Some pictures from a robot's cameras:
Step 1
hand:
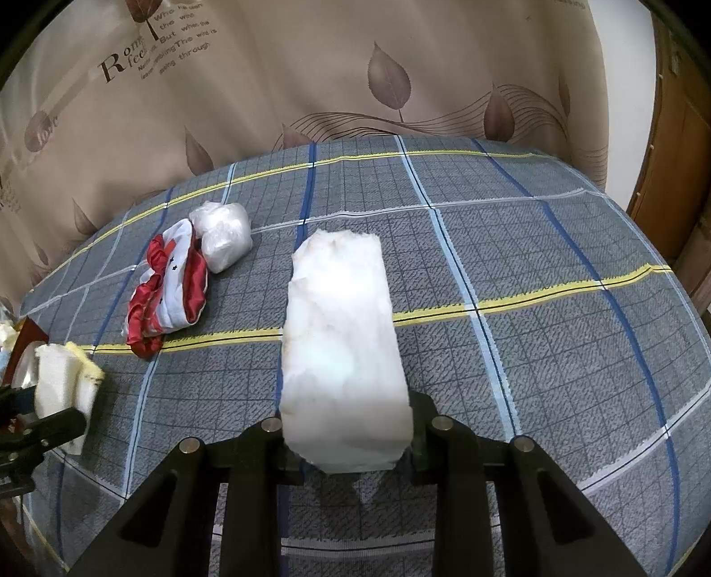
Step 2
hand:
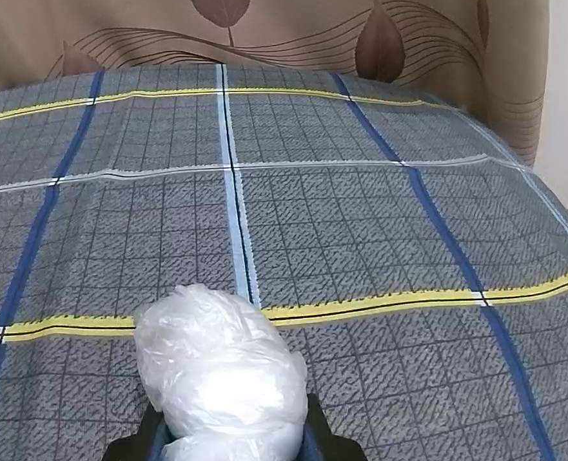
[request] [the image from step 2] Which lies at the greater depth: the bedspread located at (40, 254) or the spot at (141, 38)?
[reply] the spot at (141, 38)
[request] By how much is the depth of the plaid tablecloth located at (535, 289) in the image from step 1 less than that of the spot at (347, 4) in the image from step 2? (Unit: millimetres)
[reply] 185 mm
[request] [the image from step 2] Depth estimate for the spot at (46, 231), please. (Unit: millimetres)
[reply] 176 mm
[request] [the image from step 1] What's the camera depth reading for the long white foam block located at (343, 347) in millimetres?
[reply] 68 mm
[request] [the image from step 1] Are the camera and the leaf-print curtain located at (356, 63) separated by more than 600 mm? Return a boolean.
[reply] false
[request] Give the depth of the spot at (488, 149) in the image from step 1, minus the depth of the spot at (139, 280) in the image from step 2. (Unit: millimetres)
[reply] 135 mm
